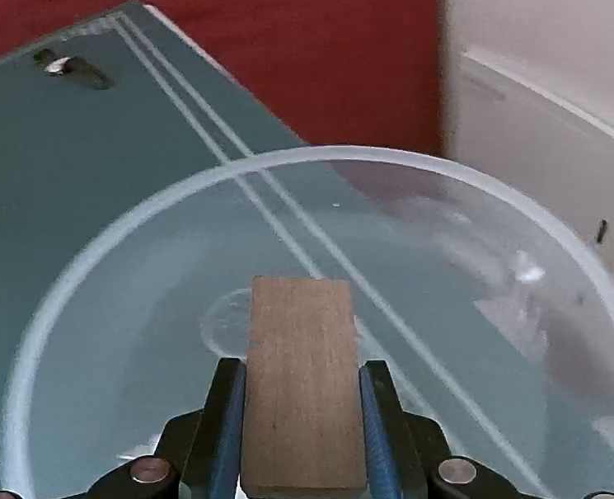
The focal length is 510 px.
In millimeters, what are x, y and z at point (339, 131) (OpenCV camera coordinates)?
(59, -211, 897)

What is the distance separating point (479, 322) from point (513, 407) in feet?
0.13

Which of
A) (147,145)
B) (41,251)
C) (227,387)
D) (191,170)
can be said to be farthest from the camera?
(147,145)

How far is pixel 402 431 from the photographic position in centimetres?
9.0

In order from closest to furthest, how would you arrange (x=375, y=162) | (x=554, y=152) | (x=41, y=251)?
(x=375, y=162) → (x=41, y=251) → (x=554, y=152)

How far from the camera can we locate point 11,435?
146mm

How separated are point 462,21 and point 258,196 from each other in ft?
2.52

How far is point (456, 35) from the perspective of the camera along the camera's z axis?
0.87 m

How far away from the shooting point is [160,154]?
1.032ft

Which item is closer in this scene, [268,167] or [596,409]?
[596,409]

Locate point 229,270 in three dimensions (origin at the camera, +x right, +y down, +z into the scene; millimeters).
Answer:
(-36, 10, 233)

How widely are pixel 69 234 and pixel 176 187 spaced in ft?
0.28

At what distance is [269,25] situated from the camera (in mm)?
716

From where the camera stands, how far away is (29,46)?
54.5 cm

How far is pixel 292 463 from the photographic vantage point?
105mm

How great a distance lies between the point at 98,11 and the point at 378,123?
541mm

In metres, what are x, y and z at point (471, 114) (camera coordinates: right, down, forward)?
(0.315, -0.258, 0.919)

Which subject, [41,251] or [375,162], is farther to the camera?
[41,251]

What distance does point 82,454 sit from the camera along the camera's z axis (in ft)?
0.55

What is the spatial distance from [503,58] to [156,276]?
2.525 ft

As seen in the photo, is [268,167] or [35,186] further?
[35,186]

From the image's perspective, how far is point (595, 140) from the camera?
0.66m

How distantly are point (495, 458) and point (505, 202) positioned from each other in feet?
0.34
